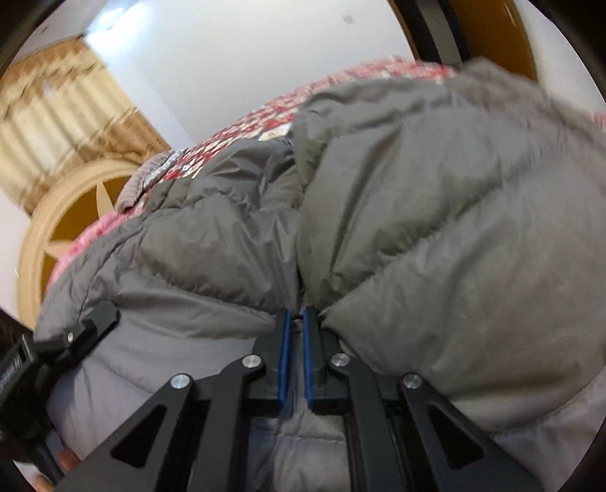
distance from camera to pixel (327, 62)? 1.39 m
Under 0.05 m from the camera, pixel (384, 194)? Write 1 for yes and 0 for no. 0
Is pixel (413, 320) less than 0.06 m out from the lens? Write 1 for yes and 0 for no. 0
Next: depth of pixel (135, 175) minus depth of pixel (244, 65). -0.22 m
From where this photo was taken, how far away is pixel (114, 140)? 1.21 m
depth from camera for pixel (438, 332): 0.07 m
